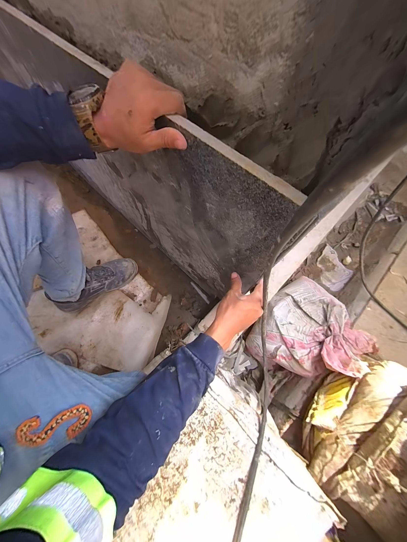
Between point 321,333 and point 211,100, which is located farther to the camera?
point 321,333

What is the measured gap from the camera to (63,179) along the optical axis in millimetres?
903

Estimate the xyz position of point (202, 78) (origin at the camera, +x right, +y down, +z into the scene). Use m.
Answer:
(-0.002, -0.249, 0.235)

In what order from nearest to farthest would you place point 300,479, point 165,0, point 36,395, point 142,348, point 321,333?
1. point 165,0
2. point 36,395
3. point 300,479
4. point 142,348
5. point 321,333

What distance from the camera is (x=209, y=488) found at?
34.9 cm

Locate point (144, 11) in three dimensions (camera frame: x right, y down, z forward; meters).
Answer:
(-0.074, -0.329, 0.229)

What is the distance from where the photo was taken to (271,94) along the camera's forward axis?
0.197 metres

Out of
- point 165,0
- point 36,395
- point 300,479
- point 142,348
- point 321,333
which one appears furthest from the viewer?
point 321,333

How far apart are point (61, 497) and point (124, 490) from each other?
65mm

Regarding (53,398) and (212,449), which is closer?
(53,398)

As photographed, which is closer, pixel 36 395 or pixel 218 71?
pixel 218 71

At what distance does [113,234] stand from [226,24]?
2.521 ft

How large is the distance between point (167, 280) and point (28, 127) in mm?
606

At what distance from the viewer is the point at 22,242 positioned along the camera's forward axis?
11.82 inches

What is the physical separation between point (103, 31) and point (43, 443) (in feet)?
2.082

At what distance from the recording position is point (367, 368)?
1.782 feet

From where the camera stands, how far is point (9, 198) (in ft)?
0.879

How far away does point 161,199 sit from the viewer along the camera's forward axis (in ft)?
1.433

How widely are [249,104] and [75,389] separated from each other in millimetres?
483

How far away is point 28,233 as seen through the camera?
30.4cm

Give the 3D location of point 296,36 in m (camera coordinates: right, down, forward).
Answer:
(0.080, -0.204, 0.157)

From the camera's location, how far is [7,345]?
0.270 metres

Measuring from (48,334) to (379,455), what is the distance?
920 mm
